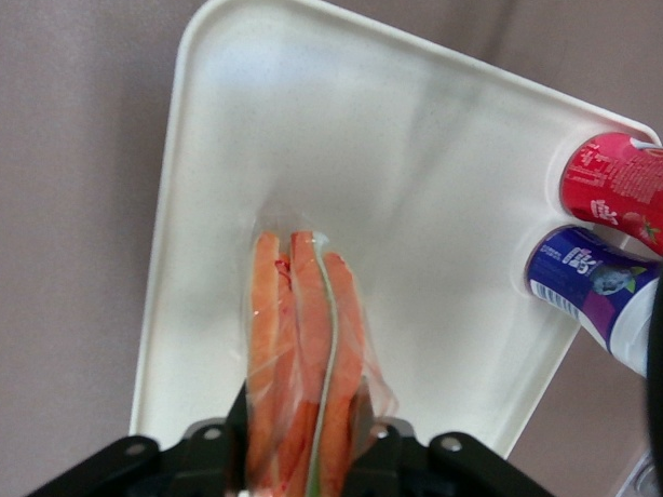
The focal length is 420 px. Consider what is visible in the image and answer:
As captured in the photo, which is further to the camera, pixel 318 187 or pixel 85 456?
pixel 85 456

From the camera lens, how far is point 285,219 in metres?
0.199

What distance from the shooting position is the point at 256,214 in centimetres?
19.5

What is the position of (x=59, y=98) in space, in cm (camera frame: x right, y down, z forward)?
(-10.3, -5.7, 15.8)

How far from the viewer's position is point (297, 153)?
0.188 metres

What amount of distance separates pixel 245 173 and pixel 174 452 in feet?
0.387

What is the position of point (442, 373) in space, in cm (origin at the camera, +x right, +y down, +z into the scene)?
(7.3, 8.2, 27.1)

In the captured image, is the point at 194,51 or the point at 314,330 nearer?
the point at 314,330

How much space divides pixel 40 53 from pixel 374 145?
0.135m

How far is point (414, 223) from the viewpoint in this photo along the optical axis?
0.719ft

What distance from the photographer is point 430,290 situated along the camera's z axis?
240mm

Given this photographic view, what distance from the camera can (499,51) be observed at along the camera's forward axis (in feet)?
0.643

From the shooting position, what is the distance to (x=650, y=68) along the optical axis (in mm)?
222

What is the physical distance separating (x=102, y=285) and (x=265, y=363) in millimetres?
115

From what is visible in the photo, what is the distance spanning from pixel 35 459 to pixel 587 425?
39.7cm

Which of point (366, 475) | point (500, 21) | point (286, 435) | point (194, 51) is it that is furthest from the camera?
point (500, 21)

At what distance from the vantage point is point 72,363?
203mm

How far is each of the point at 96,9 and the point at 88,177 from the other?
0.207 ft

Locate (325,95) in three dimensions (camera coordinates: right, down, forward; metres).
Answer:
(-0.003, -0.066, 0.181)

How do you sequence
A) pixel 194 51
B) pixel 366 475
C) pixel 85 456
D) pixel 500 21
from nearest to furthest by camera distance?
pixel 366 475
pixel 194 51
pixel 500 21
pixel 85 456

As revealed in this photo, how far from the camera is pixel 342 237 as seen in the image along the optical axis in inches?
8.32

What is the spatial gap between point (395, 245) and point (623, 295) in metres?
0.110

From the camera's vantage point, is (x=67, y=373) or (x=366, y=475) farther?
(x=67, y=373)
